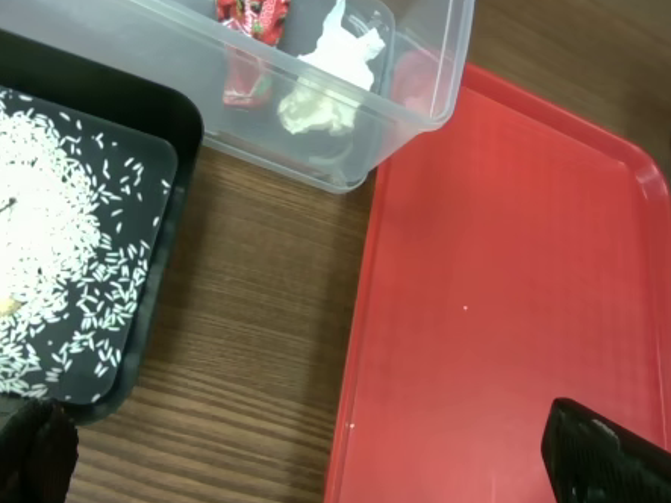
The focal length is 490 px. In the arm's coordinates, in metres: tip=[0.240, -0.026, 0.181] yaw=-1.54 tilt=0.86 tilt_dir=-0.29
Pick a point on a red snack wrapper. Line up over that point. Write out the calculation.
Red snack wrapper: pixel (253, 2)
Spot straight below the gripper: (185, 426)
Offset right in the picture: about 0.019 m
Offset up in the picture: about 0.289 m
Picture right, in the arm's axes = (cos(yaw), sin(yaw)) = (cos(-1.54), sin(-1.54)) = (0.031, -1.000)
Picture up, in the arm's axes = (-sin(yaw), cos(yaw)) = (1.000, 0.031)
Move = offset right * picture right + offset up * picture up = 0.019 * (0.031, -1.000) + 0.289 * (1.000, 0.031) = (0.290, -0.010) m
Target = tip + move = (0.240, -0.026) + (0.290, -0.010) = (0.530, -0.036) m
Distance to move = sqrt(0.290^2 + (-0.010)^2) = 0.290 m
Lined up before the move (within 0.02 m)? 0.290 >= 0.02, so no
